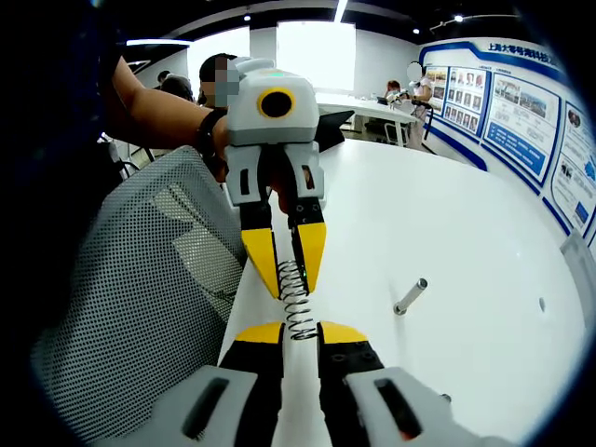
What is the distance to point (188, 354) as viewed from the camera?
0.506 ft

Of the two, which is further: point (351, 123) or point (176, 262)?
point (351, 123)

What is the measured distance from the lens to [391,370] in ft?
0.165

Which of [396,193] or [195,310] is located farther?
[396,193]

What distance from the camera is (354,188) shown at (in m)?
0.386

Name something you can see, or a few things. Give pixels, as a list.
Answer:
- mesh chair (130, 288)

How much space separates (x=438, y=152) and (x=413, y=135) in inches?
53.58

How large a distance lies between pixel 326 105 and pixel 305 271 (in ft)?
6.787

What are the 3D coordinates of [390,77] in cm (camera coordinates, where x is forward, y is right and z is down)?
(303.2, 196.8, -337.9)

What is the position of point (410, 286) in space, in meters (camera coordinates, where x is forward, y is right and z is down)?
(0.218, 0.139, 0.072)

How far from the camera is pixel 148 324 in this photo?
127 millimetres

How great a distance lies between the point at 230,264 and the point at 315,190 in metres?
0.171

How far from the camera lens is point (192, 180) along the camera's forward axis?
20.5 cm

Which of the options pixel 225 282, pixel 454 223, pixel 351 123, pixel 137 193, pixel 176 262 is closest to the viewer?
pixel 137 193

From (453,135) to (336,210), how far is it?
346.4 cm

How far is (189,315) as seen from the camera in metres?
0.176

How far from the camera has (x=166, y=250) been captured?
17.0 cm

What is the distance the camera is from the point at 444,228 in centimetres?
30.0
